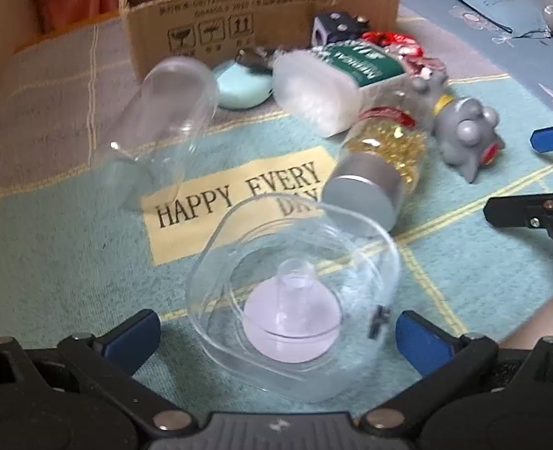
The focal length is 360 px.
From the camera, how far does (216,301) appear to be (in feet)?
0.536

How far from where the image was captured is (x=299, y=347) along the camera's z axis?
0.493 feet

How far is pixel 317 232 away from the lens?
18.3cm

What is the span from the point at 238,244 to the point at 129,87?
0.191 metres

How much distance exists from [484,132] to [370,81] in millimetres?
83

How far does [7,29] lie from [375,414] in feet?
2.455

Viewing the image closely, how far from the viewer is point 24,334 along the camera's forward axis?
0.145 m

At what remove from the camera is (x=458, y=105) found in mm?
204

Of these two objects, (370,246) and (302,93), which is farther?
(302,93)

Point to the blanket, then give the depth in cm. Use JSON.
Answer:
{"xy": [40, 242], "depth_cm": 18.1}

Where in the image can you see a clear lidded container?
(293,295)

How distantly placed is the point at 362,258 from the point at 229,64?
7.05 inches

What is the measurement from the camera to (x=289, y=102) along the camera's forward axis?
0.242m

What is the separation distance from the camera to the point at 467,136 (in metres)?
0.198

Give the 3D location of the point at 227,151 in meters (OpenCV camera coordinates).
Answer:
(-0.031, -0.047, 0.226)

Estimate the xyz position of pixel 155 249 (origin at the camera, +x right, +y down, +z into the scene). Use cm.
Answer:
(-6.3, 1.3, 18.2)

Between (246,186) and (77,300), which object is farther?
(246,186)

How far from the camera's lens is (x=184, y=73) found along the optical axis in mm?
203

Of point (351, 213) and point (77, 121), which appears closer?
point (351, 213)
